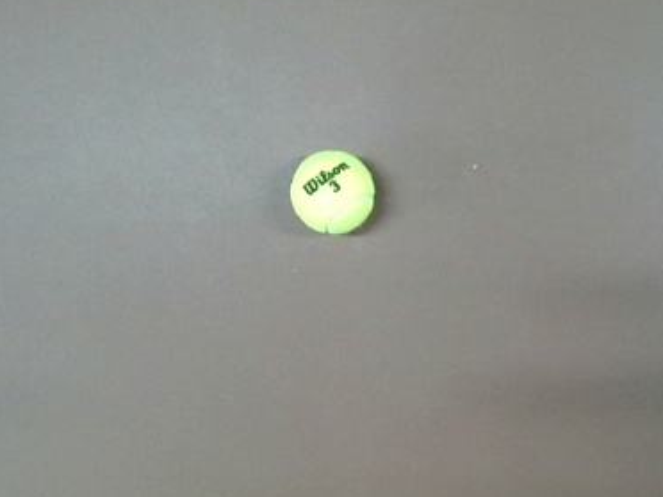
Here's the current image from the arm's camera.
What's the z-distance of the surface at (580, 440) from the camera in centimetres? 60.3 cm
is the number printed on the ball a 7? No, the number printed on it is a 3.
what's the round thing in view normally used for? playing tennis
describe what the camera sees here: A single yellow-green tennis ball sits on a plain grey surface, a bit above the middle of the view. It has black Wilson lettering and a number 3 on it. The rest of the surface is mostly bare, with a couple of tiny pale specks and some soft shadow on the right.
